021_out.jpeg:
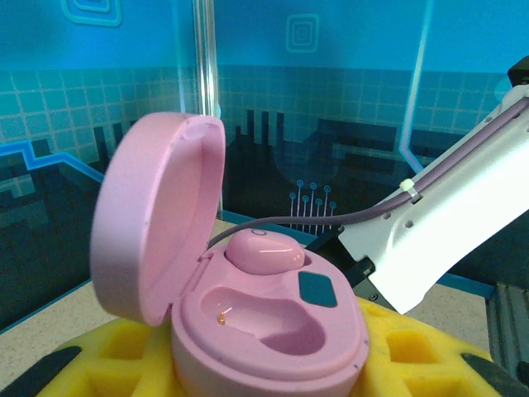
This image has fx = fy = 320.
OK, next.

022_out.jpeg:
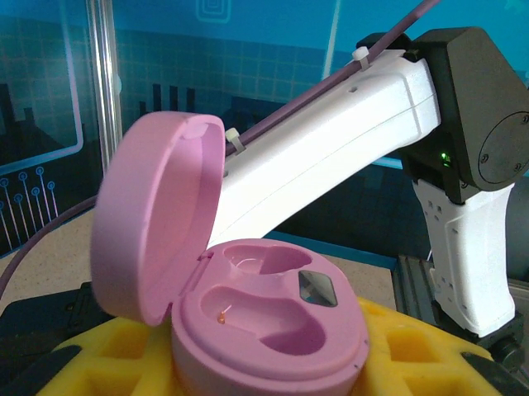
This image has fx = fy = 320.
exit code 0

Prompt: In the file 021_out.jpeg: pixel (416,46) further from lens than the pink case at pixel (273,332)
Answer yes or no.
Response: yes

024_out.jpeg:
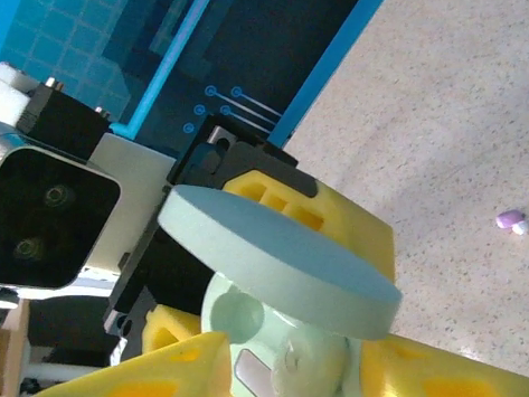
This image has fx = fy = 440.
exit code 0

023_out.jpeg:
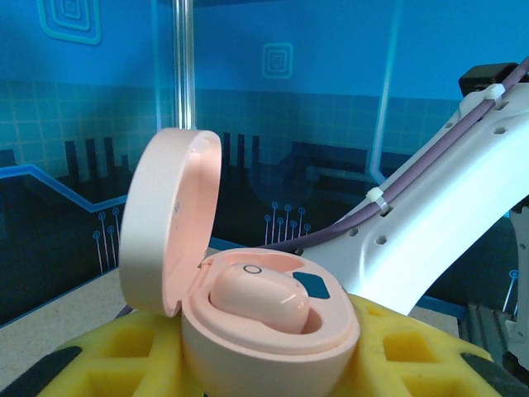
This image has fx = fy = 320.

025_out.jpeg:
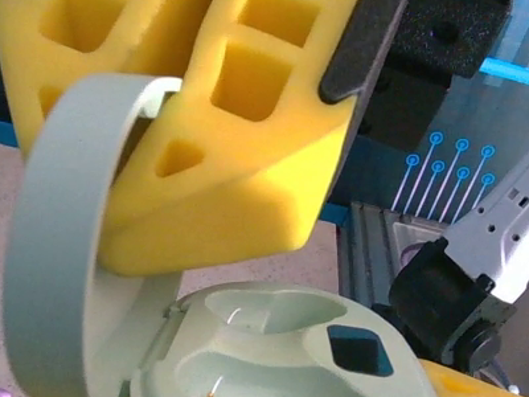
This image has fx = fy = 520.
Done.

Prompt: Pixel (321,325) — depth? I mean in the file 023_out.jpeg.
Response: Somewhere near 6.2 cm.

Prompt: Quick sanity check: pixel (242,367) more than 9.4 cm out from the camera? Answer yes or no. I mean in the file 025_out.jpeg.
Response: no

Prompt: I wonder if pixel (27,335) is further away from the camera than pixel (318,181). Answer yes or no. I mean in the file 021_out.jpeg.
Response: no

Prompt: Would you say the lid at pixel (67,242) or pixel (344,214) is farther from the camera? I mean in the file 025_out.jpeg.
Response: The farther one is pixel (344,214).

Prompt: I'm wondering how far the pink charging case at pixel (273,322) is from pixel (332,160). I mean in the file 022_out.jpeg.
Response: I get 14.5 cm.

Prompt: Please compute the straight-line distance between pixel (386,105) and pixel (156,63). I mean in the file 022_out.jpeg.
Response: ~65.4 cm

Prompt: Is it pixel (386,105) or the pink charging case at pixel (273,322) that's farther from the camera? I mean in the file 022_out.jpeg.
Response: I think pixel (386,105).

